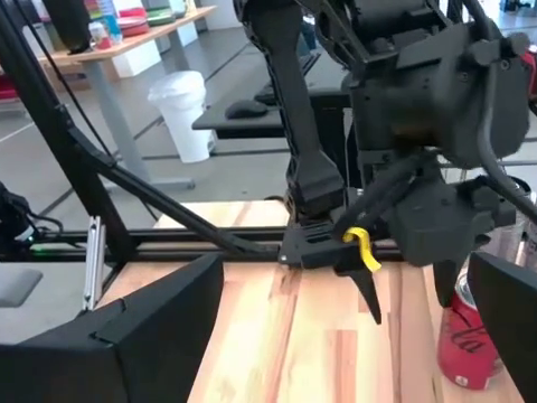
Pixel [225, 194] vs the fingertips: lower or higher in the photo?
higher
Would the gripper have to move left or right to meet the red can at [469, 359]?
right
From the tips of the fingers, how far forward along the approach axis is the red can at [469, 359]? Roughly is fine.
7 inches
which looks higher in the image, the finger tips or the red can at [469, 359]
the finger tips
